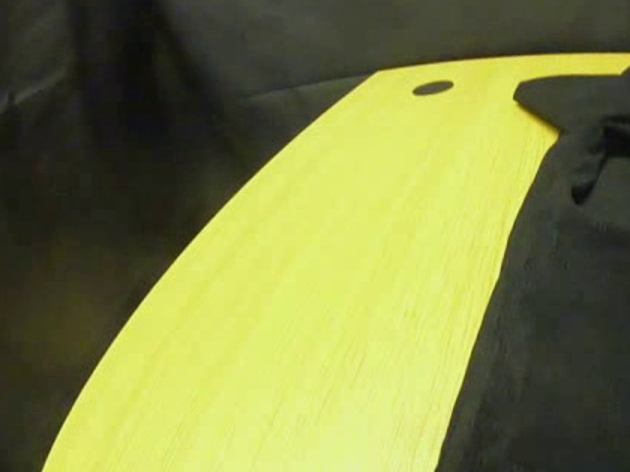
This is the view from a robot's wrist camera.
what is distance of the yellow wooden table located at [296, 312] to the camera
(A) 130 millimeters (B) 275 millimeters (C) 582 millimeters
(B) 275 millimeters
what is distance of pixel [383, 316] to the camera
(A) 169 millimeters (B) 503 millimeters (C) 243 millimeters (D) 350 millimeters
(C) 243 millimeters
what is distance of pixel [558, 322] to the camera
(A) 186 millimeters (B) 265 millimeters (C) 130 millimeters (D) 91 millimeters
(A) 186 millimeters
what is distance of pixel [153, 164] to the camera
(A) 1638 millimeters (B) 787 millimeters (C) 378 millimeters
(B) 787 millimeters
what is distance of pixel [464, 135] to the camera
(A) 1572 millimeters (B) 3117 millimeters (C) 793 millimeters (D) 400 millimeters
(D) 400 millimeters
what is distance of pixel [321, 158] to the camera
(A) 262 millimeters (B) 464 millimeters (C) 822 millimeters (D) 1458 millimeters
(B) 464 millimeters
